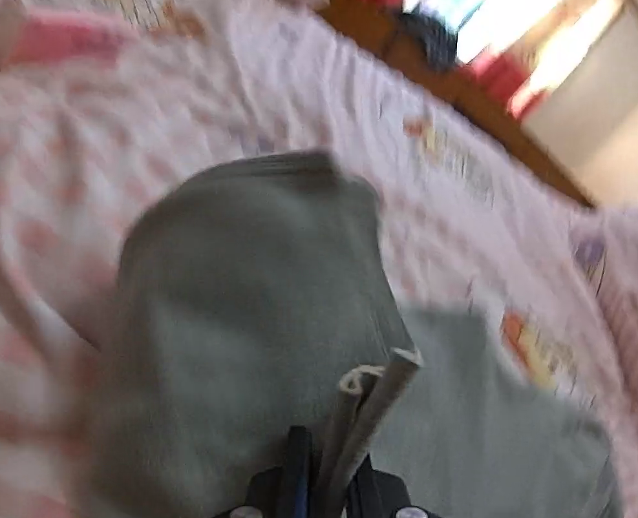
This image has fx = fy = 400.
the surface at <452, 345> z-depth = 10.6 inches.
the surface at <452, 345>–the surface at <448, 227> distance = 13.2 inches.
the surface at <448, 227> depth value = 22.5 inches.
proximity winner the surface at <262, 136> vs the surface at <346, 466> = The surface at <346, 466>.
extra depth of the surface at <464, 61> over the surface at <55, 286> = 90.3 inches.
